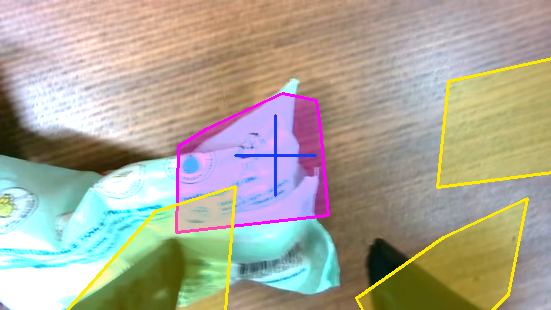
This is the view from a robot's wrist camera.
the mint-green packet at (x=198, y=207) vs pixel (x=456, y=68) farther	Pixel (x=456, y=68).
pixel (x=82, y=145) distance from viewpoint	0.107 meters.
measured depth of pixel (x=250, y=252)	0.091 meters.
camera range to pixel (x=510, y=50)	0.120 meters.
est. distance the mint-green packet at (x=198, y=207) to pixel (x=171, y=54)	0.059 meters.
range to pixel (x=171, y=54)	0.105 meters.
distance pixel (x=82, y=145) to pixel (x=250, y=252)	0.077 meters.
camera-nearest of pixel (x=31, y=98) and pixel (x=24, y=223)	Pixel (x=24, y=223).
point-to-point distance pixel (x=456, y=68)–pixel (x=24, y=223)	0.166 meters.
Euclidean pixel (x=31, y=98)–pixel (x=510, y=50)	0.194 meters.
